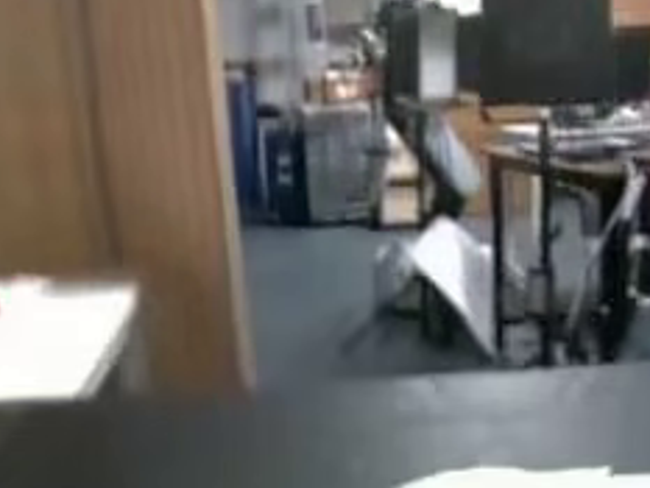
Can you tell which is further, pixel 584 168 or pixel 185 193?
pixel 584 168

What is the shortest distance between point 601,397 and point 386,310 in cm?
350.6

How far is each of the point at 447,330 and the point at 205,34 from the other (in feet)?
9.232

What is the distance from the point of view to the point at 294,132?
7.164m

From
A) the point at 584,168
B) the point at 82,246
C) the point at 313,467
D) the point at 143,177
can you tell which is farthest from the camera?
the point at 584,168

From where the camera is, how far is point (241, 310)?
1132 mm

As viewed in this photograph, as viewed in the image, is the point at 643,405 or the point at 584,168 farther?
the point at 584,168

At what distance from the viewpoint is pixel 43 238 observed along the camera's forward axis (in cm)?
149.3

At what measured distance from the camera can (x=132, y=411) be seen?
65.7 centimetres

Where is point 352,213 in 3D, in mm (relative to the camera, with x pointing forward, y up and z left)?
(6643, 205, -197)

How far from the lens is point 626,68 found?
159.24 inches

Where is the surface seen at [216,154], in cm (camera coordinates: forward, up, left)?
(107.8, 10.1, 12.6)

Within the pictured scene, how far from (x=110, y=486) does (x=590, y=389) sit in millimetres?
338

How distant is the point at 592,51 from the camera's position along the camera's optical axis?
7.466 feet

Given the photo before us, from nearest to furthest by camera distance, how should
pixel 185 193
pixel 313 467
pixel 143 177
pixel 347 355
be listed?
pixel 313 467 < pixel 185 193 < pixel 143 177 < pixel 347 355

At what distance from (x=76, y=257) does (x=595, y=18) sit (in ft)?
4.633

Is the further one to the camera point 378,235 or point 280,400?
point 378,235

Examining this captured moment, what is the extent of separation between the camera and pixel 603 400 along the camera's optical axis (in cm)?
62.7

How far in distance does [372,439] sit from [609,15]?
1914 millimetres

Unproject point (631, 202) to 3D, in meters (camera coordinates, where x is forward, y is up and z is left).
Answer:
(2.254, 0.096, -0.740)

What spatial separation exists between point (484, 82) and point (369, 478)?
1.995 metres

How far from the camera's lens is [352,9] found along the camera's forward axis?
7.735m

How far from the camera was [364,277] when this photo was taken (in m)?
4.923
